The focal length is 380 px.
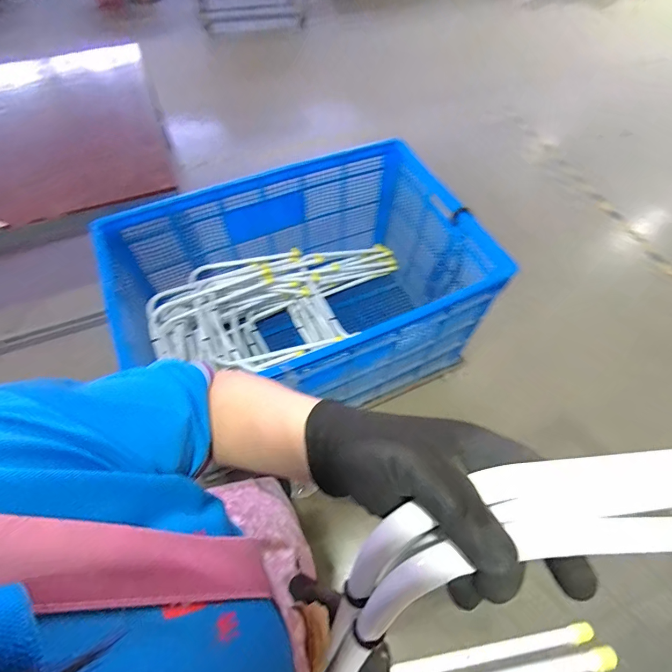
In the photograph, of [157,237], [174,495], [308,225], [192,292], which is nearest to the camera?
[174,495]

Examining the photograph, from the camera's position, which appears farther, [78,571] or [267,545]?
[267,545]

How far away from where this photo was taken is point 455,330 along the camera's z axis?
1.241 m

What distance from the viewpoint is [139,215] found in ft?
3.757

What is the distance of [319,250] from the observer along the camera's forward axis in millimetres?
1631

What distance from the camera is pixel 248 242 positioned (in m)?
1.431

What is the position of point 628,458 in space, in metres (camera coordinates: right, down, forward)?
(0.168, 0.070, 0.219)

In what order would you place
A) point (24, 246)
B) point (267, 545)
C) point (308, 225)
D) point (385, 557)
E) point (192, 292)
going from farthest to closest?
point (24, 246), point (308, 225), point (192, 292), point (267, 545), point (385, 557)

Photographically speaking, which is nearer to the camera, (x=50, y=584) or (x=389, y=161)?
(x=50, y=584)

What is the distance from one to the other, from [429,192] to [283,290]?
63.4cm

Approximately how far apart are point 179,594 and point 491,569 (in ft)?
0.498

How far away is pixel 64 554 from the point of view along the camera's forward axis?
165 millimetres

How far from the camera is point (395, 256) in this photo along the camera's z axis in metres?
1.695

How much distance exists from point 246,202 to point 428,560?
1252 mm

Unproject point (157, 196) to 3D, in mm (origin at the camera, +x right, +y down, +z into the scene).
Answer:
(-562, -440, 1206)

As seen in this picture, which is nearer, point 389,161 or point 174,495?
point 174,495

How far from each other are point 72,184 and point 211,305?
597mm

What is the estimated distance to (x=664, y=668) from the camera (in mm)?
1205

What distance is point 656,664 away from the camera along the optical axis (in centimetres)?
115.8

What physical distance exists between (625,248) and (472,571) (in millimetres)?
2430

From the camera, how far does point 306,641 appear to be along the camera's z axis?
258mm

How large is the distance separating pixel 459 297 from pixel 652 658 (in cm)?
126.4

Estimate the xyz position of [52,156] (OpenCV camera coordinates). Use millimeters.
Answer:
(-897, -567, 1212)
